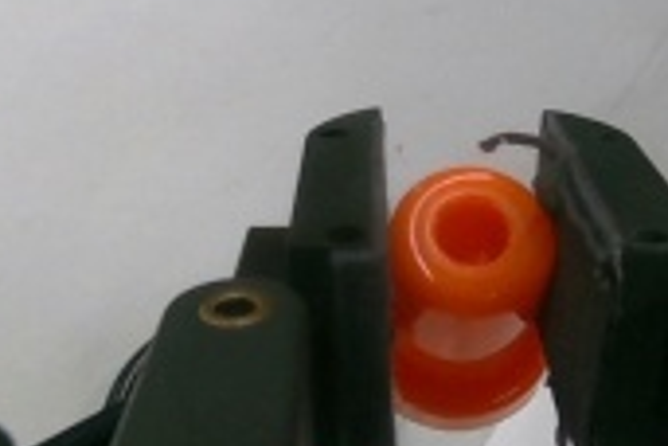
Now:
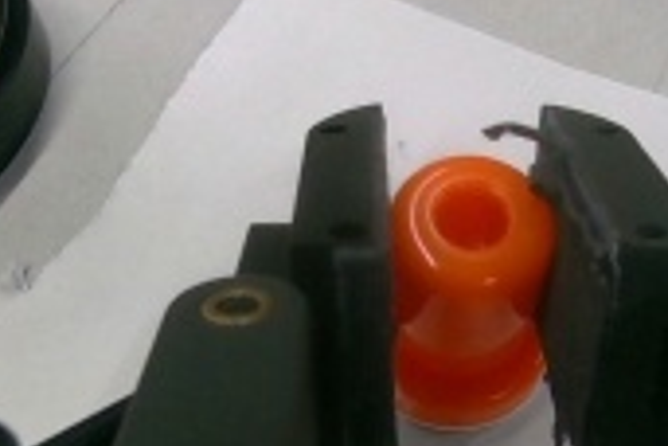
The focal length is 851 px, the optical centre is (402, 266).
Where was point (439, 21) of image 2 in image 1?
hidden
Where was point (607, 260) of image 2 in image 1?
on the gripper
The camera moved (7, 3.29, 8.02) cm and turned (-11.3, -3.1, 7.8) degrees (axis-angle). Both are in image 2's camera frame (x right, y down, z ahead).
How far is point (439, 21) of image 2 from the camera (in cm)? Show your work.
In image 1: hidden, so can't triangulate
Depth ~ 14.8 cm
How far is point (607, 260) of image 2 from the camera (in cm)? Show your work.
In image 1: it moves with the camera, so can't triangulate
Depth ~ 7.9 cm
